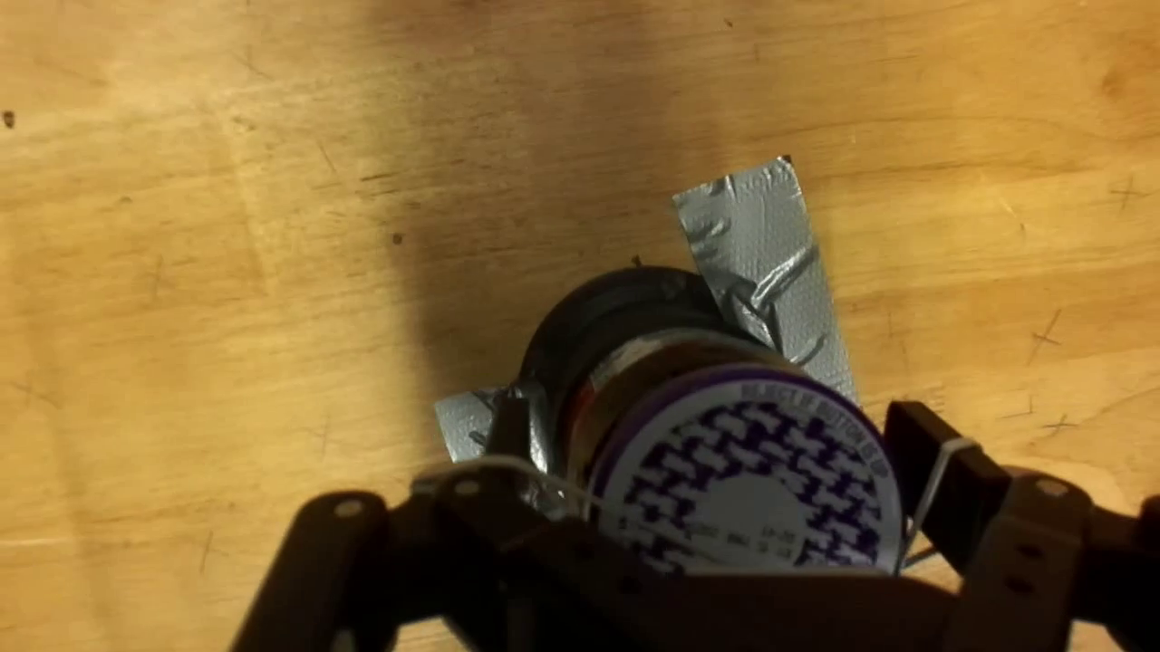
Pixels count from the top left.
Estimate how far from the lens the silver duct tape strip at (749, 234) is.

10.1 inches.

